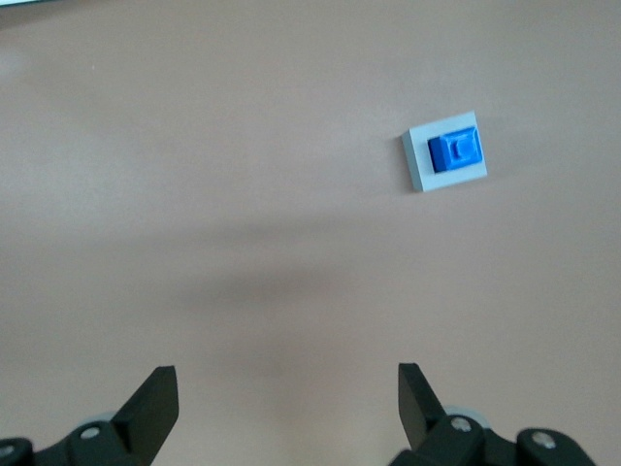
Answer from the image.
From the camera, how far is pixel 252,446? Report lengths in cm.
69.4 cm.
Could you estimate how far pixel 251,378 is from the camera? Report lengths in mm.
Around 675 mm.
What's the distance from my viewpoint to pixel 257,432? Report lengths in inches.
27.1 in, roughly.
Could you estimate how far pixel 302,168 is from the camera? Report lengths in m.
0.616 m, roughly.
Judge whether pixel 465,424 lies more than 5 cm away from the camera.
yes
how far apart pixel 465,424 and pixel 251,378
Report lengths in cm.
I get 63.5 cm.
